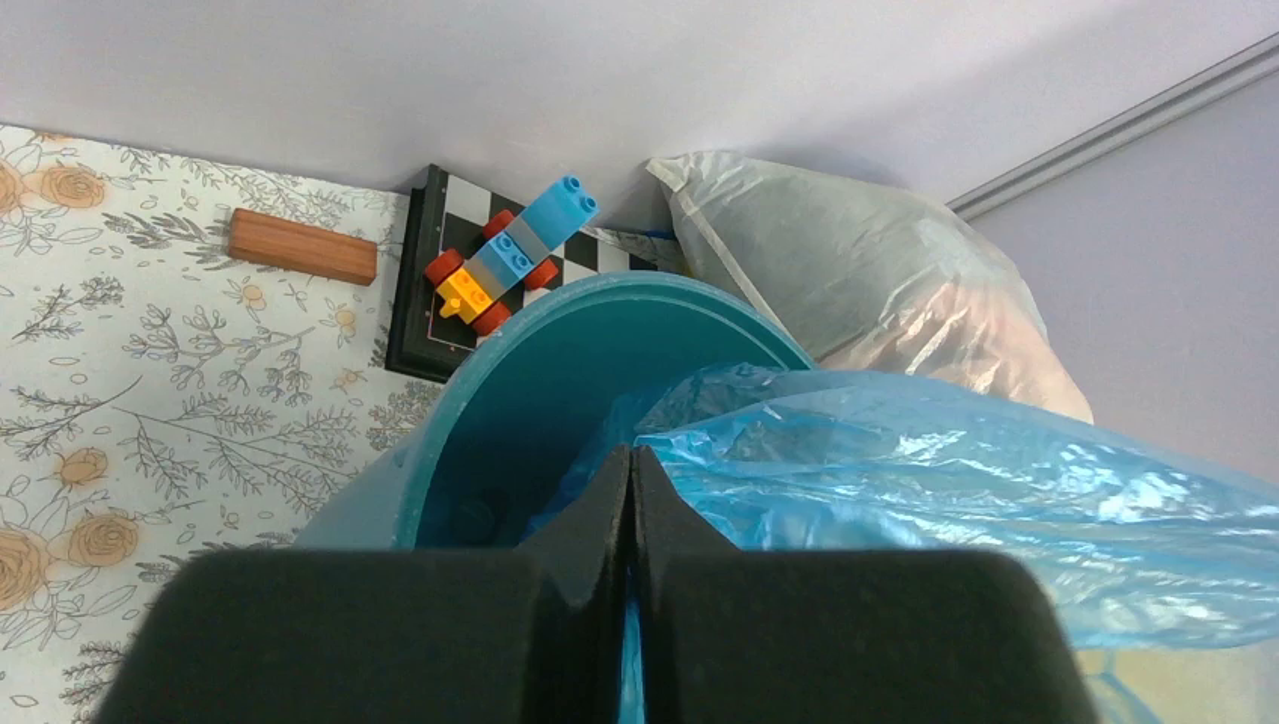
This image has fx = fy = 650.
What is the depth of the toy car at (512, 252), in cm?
44.3
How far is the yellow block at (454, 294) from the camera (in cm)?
43.3
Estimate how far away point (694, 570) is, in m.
0.04
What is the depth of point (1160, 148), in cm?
70.6
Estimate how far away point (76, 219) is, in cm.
36.3
